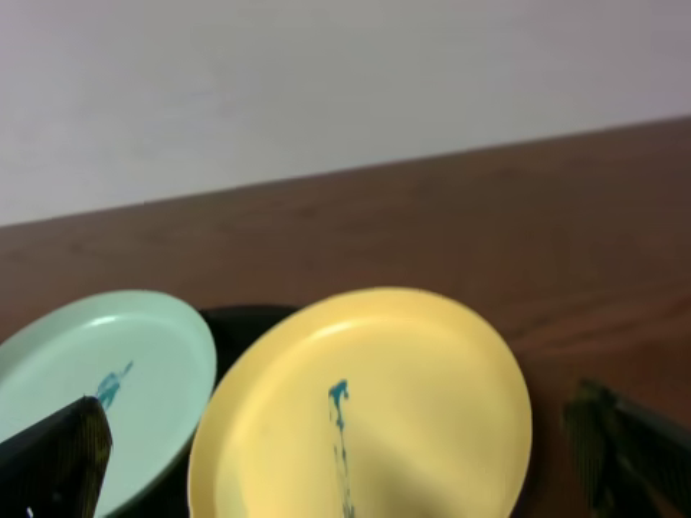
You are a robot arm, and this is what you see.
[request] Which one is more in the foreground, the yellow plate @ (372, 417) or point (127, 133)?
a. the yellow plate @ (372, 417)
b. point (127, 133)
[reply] a. the yellow plate @ (372, 417)
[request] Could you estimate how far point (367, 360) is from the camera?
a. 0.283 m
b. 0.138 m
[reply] a. 0.283 m
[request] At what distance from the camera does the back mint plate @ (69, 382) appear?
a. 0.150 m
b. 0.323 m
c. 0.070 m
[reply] b. 0.323 m
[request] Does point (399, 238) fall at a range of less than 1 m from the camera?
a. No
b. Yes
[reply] b. Yes
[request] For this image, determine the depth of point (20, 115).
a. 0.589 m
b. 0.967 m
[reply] a. 0.589 m
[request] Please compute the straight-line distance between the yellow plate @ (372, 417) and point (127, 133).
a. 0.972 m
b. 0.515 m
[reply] b. 0.515 m
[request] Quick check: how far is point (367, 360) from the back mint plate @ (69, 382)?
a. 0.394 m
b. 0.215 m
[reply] b. 0.215 m
